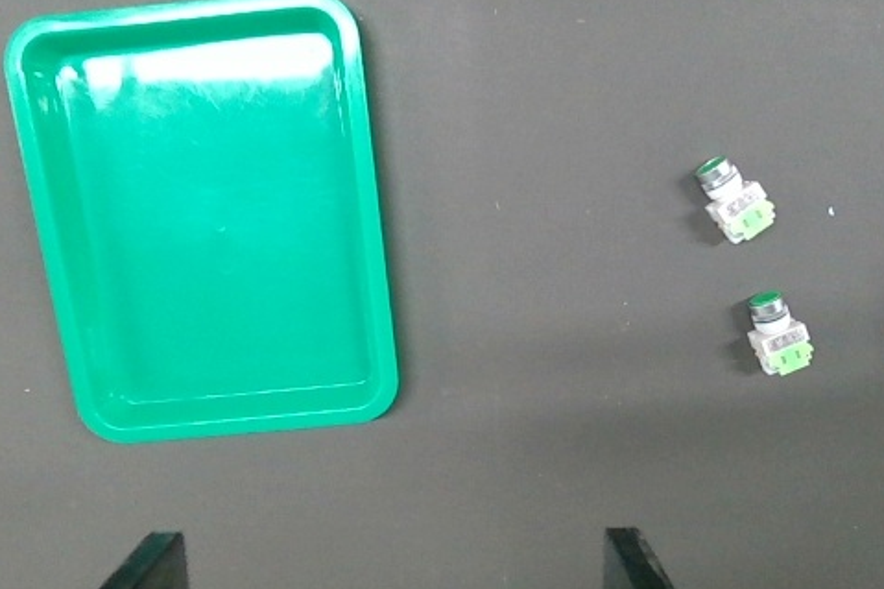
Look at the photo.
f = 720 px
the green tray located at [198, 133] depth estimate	0.558 m
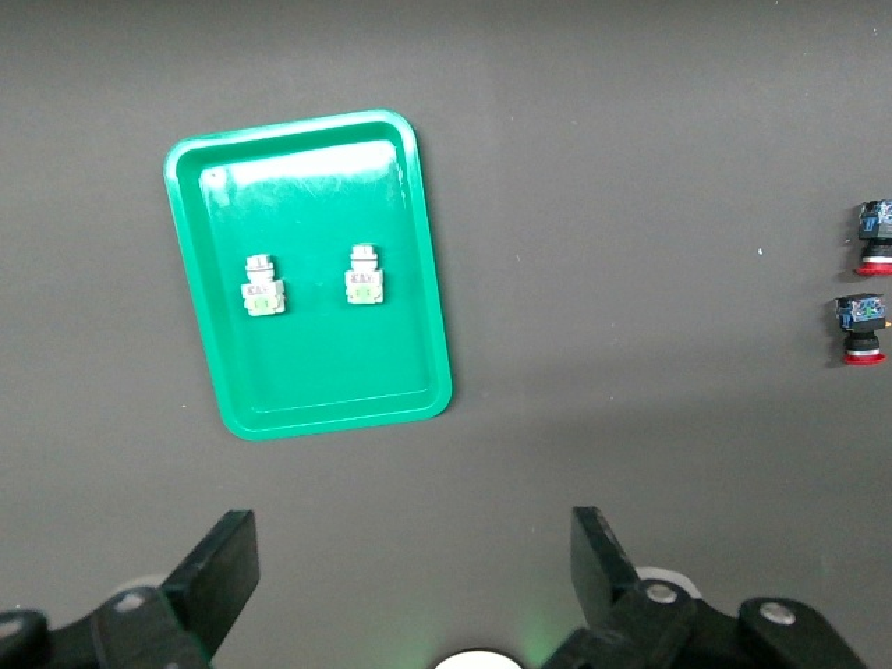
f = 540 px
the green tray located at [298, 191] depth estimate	0.583 m
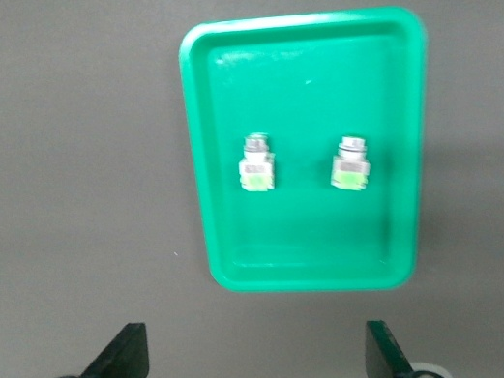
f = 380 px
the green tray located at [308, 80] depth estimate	0.436 m
